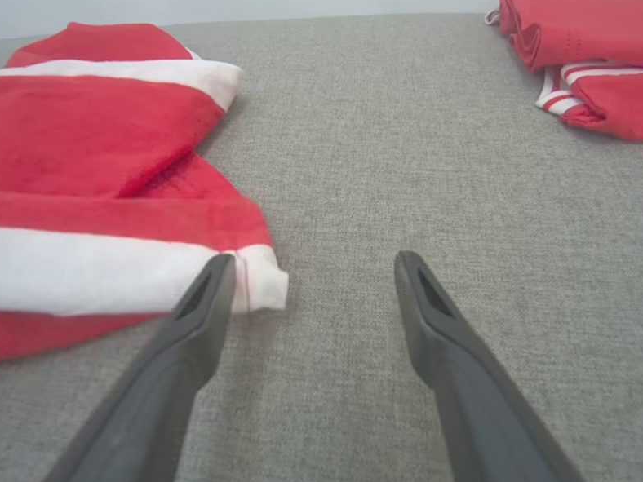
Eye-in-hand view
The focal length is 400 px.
viewer distance to pixel 250,168 (cm): 18.7
closer to camera (pixel 481,473 vs pixel 265,372): pixel 481,473
depth reading for pixel 300,425 (cm): 11.3
pixel 490,77–pixel 481,473 distance (cm): 22.8
shallower of pixel 490,77 and pixel 397,353: pixel 397,353
pixel 267,372 depth value (cm): 12.4
